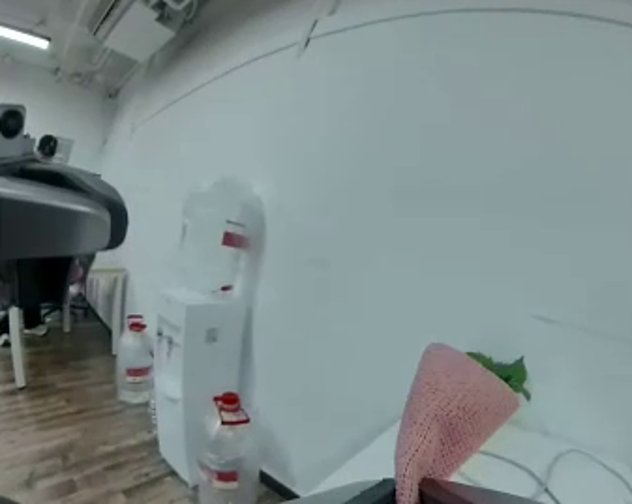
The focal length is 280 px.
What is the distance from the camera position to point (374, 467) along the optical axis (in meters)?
0.362

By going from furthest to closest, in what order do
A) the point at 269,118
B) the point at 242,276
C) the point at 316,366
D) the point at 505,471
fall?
1. the point at 269,118
2. the point at 242,276
3. the point at 316,366
4. the point at 505,471

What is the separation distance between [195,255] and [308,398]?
716mm

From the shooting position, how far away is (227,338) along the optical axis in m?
1.198

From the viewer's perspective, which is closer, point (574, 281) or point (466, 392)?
point (466, 392)

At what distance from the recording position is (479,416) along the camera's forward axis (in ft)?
0.296

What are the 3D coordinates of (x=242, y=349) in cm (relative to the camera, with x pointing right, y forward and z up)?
(-34.9, 129.2, -42.3)

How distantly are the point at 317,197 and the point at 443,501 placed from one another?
1.111 m

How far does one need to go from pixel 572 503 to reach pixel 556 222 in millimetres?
682

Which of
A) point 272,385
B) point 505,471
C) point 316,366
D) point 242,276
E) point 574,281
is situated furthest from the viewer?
point 242,276

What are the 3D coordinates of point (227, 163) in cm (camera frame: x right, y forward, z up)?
(-46.8, 160.5, 46.6)

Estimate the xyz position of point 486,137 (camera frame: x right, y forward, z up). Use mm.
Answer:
(473, 762, 375)

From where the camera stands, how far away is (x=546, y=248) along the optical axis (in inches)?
23.34

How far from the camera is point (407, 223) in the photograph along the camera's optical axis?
2.853 ft

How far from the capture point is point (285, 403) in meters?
1.075

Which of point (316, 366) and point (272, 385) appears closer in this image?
point (316, 366)

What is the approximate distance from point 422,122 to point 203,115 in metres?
1.575

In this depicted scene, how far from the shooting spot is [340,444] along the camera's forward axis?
0.877 metres

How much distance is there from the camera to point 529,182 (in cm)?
65.7

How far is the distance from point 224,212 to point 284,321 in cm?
49.0

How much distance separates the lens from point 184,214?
48.38 inches

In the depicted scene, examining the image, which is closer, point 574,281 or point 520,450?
point 520,450

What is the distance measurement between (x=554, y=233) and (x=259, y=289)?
3.636ft
